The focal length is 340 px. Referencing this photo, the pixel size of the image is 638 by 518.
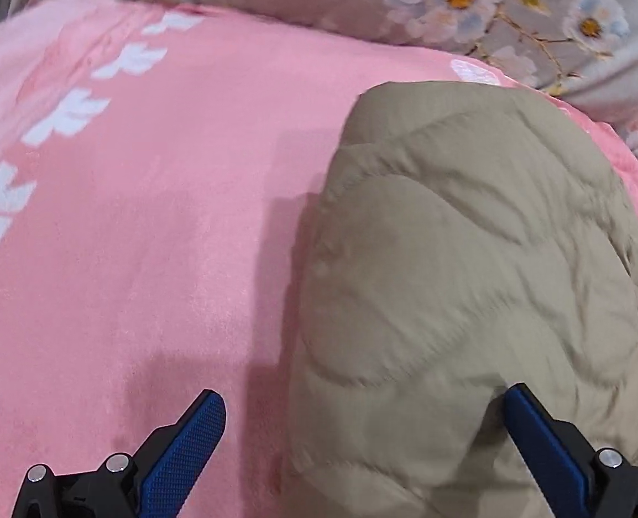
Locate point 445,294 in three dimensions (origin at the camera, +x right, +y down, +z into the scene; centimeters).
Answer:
(4.7, 1.3, 12.0)

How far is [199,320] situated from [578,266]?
21.6cm

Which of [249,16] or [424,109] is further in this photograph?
[249,16]

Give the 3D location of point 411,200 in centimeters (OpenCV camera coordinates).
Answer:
(4.1, -2.7, 14.7)

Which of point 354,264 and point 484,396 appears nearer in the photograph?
point 484,396

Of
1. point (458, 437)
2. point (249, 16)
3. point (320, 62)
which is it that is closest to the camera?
point (458, 437)

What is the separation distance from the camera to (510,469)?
9.0cm

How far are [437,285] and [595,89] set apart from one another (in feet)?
2.672

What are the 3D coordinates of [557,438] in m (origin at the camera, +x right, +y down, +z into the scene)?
(0.062, 0.047, 0.064)

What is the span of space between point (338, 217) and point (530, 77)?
2.370ft

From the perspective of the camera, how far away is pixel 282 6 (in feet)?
1.658

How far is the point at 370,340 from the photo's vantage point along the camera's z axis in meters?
0.120

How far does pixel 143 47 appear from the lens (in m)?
0.405

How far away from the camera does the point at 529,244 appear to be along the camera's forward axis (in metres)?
0.132

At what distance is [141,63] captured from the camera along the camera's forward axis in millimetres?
383

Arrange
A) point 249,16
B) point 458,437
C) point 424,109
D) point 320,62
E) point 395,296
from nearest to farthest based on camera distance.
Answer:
point 458,437
point 395,296
point 424,109
point 320,62
point 249,16

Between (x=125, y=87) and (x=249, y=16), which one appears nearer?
(x=125, y=87)

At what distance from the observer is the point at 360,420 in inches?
4.25

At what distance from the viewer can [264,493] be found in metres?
0.147

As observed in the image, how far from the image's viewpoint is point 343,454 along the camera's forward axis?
10.4 cm

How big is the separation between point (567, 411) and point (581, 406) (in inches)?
0.46

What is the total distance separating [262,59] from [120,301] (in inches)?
15.11

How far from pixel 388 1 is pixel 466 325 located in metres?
0.611
